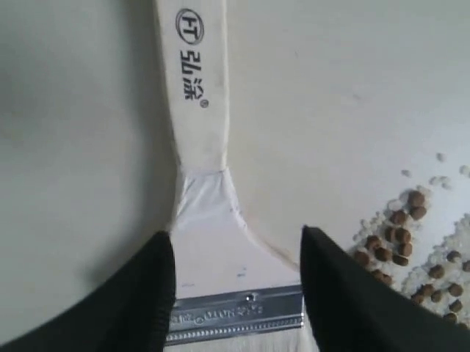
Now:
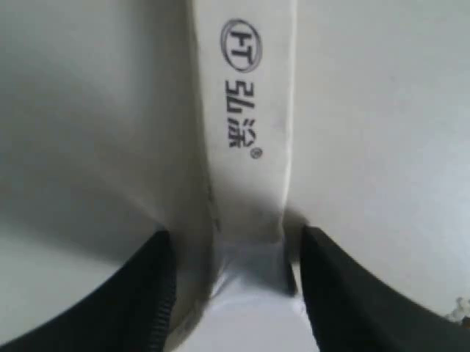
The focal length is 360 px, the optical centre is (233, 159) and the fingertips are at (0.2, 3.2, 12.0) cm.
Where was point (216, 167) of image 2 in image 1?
[176, 115]
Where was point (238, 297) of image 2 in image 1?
[196, 216]
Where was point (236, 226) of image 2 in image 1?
[192, 160]
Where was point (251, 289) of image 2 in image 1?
[205, 209]
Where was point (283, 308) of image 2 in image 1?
[229, 224]
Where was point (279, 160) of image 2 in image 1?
[220, 108]
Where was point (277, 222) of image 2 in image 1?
[222, 156]
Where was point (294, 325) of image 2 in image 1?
[238, 239]
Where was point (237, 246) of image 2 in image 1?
[193, 175]
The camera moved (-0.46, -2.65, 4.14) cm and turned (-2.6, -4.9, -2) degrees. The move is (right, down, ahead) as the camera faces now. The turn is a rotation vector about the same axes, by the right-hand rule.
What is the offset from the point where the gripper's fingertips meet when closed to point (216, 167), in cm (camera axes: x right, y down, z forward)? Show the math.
Same point in image 1: (176, 115)
Lens distortion: small
With the camera's turn undone = (176, 115) rotated by (2.6, 4.9, 2) degrees = (209, 97)
Shift in y = 97 - 167 = -70 px
Pixels from centre = 97 - 159 = -62 px
Depth = (focal length × move down - pixels from centre × move ahead) / shift = (360 × (-2.65) - (-62) × 4.14) / (-70) = (-954 - (-256.68)) / (-70) = -697.32 / (-70) = 10.0 cm
Right of the camera = (x - centre x) × depth / focal length = (216 - 233) × 10.0 / 360 = -0.5 cm
Down from the camera = (y - centre y) × depth / focal length = (167 - 159) × 10.0 / 360 = 0.2 cm
From the fingertips = (right, down, depth) - fingertips = (-0.5, 0.2, 10.0) - (0.2, 3.2, 12.0) = (-0.7, -3.0, -2.0) cm
Between the fingers? no
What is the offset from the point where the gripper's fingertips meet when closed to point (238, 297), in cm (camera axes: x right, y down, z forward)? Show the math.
Same point in image 1: (196, 216)
Lens distortion: small
With the camera's turn undone = (196, 216) rotated by (2.6, 4.9, 2) degrees = (225, 198)
Shift in y = 198 - 297 = -99 px
Pixels from centre = 198 - 159 = 39 px
Depth = (focal length × move down - pixels from centre × move ahead) / shift = (360 × (-2.65) - 39 × 4.14) / (-99) = (-954 - 161.46) / (-99) = -1115.46 / (-99) = 11.3 cm
Right of the camera = (x - centre x) × depth / focal length = (238 - 233) × 11.3 / 360 = 0.2 cm
Down from the camera = (y - centre y) × depth / focal length = (297 - 159) × 11.3 / 360 = 4.3 cm
From the fingertips = (right, down, depth) - fingertips = (0.2, 4.3, 11.3) - (0.2, 3.2, 12.0) = (0.0, 1.1, -0.7) cm
Between the fingers? yes
